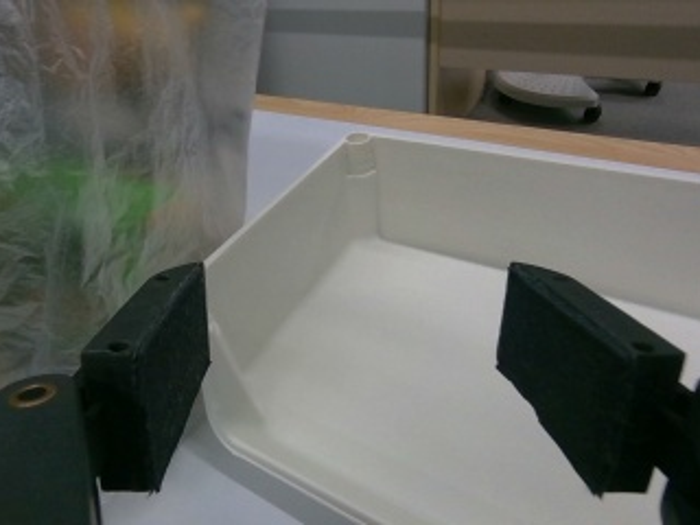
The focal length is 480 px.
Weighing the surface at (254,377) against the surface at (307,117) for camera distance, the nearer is the surface at (254,377).
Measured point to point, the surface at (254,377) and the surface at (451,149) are eighteen centimetres apart.
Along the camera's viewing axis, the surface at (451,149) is thirty centimetres out.
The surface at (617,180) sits twenty-seven centimetres from the camera.
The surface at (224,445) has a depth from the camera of twenty-four centimetres.
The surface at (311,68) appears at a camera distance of one hundred fifty-eight centimetres.
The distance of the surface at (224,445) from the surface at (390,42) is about one hundred forty-five centimetres.
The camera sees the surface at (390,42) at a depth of one hundred forty-six centimetres.
